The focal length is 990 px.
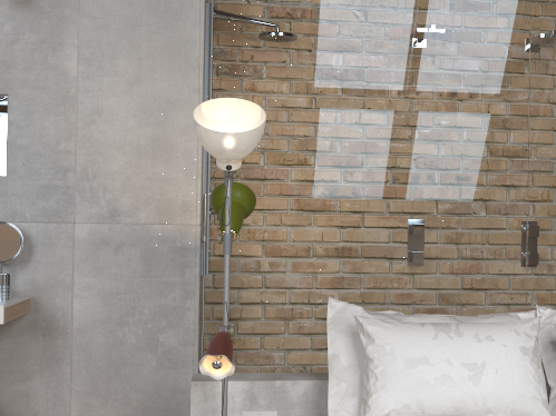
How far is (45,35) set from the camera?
4731mm

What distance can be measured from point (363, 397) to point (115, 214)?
1.70m

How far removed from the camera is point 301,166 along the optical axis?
414 centimetres

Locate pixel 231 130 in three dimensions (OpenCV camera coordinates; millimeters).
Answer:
(-173, -291, 3747)

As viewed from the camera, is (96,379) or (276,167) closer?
(276,167)

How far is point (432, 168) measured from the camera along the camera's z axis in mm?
4168

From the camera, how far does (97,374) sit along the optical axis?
472 centimetres

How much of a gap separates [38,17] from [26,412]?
183 centimetres

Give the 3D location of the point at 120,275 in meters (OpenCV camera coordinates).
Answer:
(-0.73, 0.32, 4.73)

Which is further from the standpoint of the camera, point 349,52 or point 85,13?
point 85,13

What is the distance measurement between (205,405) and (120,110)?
1.56m

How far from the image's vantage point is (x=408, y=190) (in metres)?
4.16

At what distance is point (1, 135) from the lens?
4.71 metres

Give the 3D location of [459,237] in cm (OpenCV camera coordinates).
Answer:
(77, 13, 417)

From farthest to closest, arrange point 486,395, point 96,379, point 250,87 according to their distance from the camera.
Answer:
point 96,379 → point 250,87 → point 486,395

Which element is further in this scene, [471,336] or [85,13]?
[85,13]

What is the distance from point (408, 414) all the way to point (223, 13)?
1.80 meters

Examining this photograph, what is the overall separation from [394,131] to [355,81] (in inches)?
10.5

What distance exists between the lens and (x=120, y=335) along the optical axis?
4.73m

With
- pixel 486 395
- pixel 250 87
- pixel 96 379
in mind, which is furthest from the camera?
pixel 96 379

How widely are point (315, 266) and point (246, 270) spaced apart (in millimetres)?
287

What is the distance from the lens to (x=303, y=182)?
4142 millimetres

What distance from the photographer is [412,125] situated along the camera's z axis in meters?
4.17
